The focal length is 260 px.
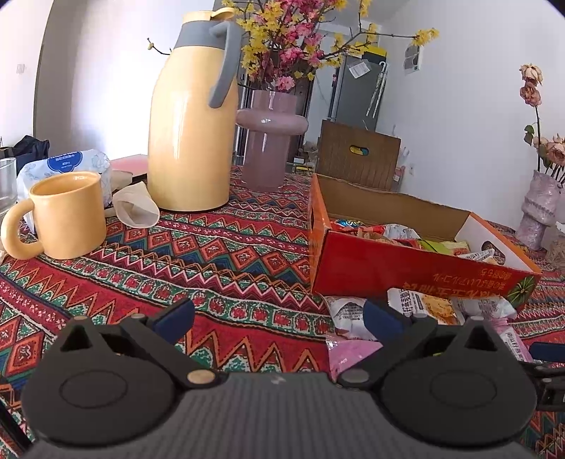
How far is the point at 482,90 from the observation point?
92.7cm

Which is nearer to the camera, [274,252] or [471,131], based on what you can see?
[274,252]

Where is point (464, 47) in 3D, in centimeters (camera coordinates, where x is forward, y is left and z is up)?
(100.2, -114.2, 116.4)

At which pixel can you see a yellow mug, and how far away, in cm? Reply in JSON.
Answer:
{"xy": [67, 215], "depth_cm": 20.5}

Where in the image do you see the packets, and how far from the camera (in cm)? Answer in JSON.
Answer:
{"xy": [353, 317], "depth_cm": 19.5}

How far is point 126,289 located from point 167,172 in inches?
7.73

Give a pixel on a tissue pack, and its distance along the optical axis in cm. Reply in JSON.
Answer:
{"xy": [64, 166], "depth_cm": 25.9}

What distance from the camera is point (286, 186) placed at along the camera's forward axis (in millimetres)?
565

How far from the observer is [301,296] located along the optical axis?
247mm

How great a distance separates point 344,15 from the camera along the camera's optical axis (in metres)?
2.705

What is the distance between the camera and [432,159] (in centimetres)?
150.9

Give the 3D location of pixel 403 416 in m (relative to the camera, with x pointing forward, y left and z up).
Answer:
(0.042, -0.026, -0.038)

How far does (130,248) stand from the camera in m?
0.265

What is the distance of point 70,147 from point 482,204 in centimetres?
416.8

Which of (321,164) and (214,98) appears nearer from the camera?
(214,98)

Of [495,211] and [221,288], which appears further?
[495,211]

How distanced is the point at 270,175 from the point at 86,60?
138.19 inches

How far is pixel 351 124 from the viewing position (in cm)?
283.2

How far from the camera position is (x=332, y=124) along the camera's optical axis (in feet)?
3.826

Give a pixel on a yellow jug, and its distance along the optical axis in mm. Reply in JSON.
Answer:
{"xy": [192, 116], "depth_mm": 314}

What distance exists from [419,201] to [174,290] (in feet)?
1.341
